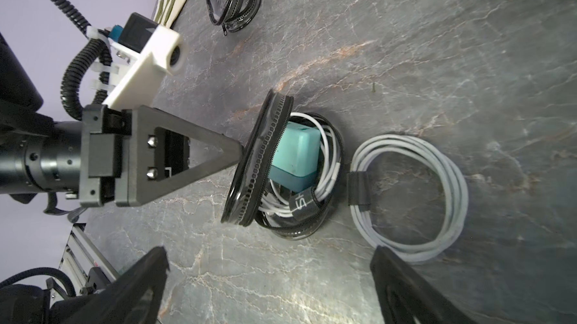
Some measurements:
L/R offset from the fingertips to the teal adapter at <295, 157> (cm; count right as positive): 1.9
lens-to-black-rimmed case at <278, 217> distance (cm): 18.8
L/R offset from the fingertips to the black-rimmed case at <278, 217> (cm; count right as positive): 0.8
